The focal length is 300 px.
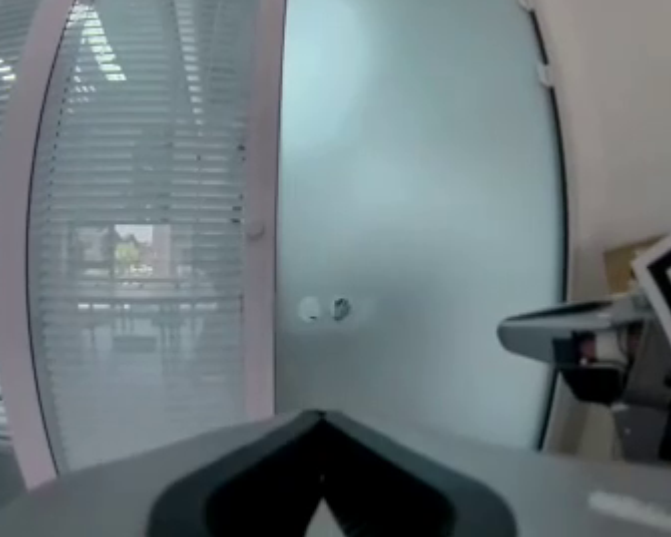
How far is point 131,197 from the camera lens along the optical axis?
398 mm

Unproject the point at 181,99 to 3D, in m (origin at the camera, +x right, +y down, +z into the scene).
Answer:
(-0.249, -0.281, 0.415)

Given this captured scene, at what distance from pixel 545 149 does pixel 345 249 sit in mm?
708

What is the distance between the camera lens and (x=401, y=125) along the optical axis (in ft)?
1.953

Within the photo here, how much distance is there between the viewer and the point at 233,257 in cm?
45.7

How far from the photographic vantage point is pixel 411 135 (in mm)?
604

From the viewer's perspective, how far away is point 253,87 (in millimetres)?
453

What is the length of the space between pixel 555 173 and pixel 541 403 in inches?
26.96

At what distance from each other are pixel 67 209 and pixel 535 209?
1039mm

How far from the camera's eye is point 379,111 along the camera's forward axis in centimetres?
57.7

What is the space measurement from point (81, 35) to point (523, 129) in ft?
3.431

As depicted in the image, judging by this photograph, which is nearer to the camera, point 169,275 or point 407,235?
point 169,275

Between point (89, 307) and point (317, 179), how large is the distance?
1.465ft

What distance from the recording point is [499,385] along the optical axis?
2.345 feet

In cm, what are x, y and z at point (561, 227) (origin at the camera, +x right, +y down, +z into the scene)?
(67.0, -11.7, 78.7)

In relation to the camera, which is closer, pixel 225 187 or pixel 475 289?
pixel 225 187

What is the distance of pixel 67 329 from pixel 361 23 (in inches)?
32.90

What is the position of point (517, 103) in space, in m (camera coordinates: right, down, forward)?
(0.522, -0.458, 0.727)

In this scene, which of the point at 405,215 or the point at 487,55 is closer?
the point at 405,215

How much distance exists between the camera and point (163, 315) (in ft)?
1.387

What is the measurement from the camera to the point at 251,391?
0.471 metres
